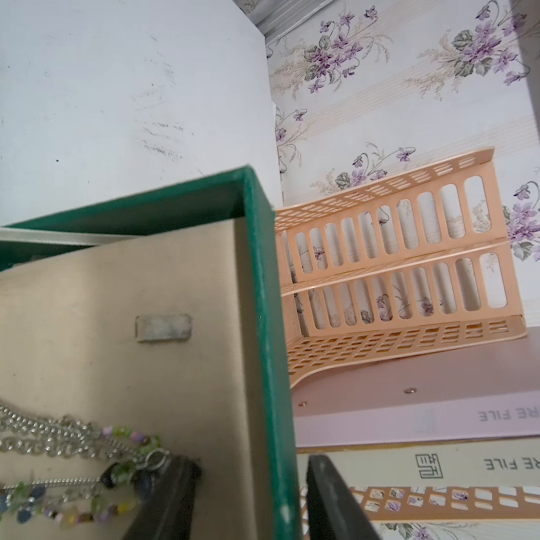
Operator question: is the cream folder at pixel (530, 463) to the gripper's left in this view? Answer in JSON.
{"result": false}

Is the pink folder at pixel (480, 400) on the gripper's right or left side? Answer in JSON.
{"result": "right"}

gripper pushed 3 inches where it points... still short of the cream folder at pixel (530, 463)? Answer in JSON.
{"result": false}

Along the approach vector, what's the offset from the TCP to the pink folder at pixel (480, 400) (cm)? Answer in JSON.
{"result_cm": 7.5}

